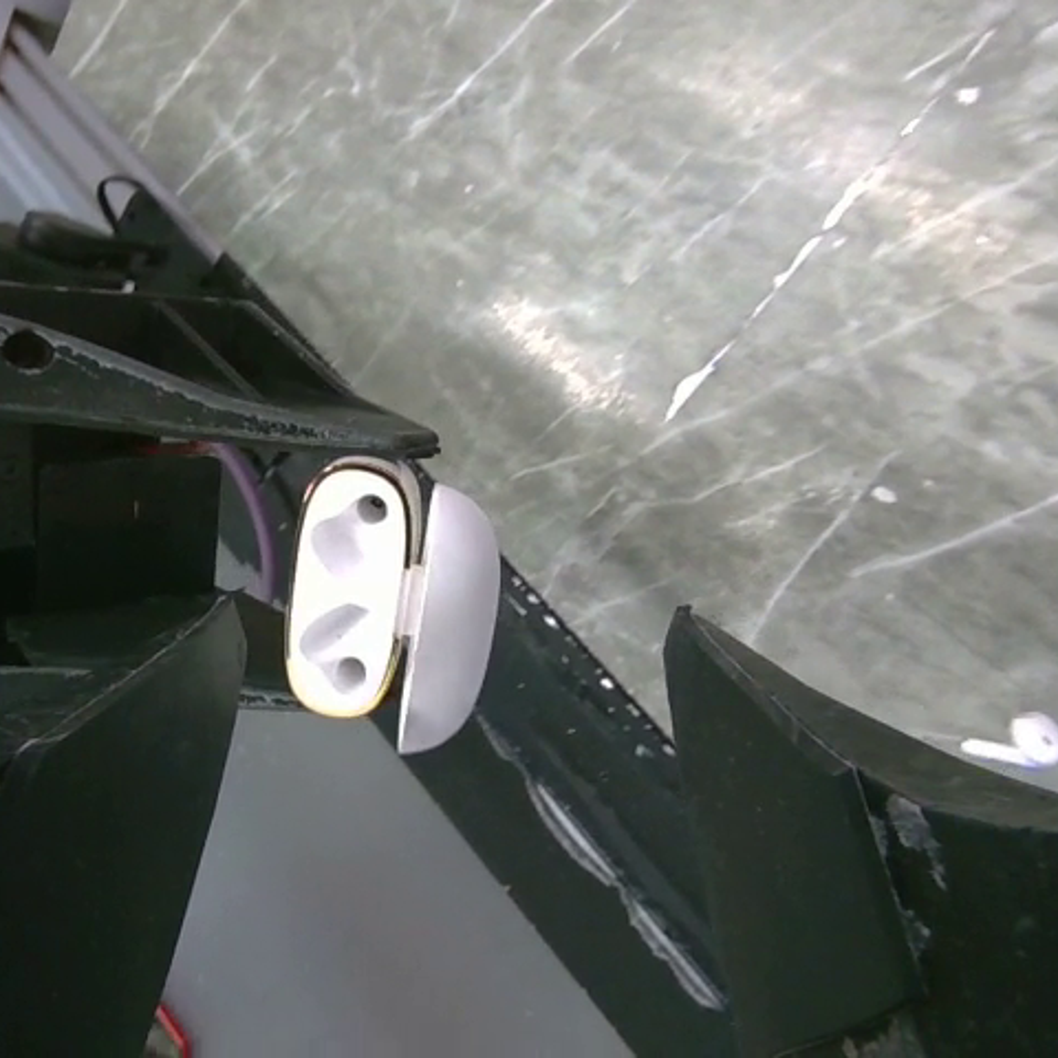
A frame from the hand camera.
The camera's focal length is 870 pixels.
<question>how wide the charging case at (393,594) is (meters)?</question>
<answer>A grasp on the charging case at (393,594) requires a jaw opening of about 0.042 m.</answer>
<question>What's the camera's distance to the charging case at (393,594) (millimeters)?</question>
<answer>The charging case at (393,594) has a depth from the camera of 169 mm.</answer>
